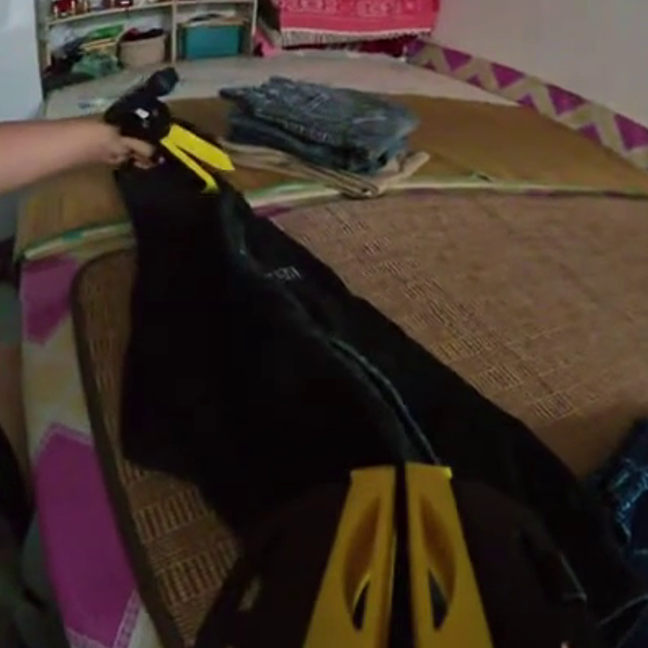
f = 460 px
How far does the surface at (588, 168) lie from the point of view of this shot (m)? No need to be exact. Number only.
1.41
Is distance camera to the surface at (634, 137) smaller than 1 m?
Nope.
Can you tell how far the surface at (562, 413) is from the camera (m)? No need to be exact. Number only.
0.52
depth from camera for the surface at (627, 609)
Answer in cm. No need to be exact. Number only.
28
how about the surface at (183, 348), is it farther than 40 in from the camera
Nope.
